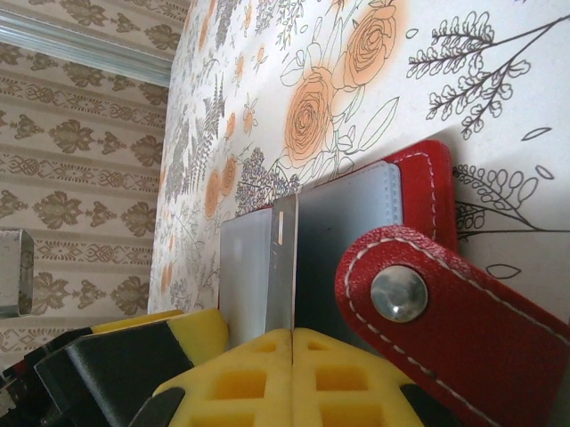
<question>How far away does the point at (249, 154) sit from the point where this was shot? Answer in a sentence.</question>
<answer>That's 21.0 cm.</answer>
<question>Estimate the distance that separates the point at (14, 404) and the point at (329, 227). Tell me briefly.</question>
<answer>Best guess: 15.2 cm.</answer>
<question>What is the distance between the camera and the point at (14, 404)? Answer in a sentence.</question>
<answer>The depth is 14.3 cm.</answer>
<question>From the camera's point of view, is the point at (32, 404) more than 10 cm away?</question>
<answer>Yes</answer>
<question>Looking at this photo, what's the depth of the point at (58, 130)? Tell me briefly.</question>
<answer>Estimated at 62.7 cm.</answer>
<question>Which one is farther, camera-wise: the point at (209, 137) or the point at (371, 174)? Tell me briefly.</question>
<answer>the point at (209, 137)</answer>
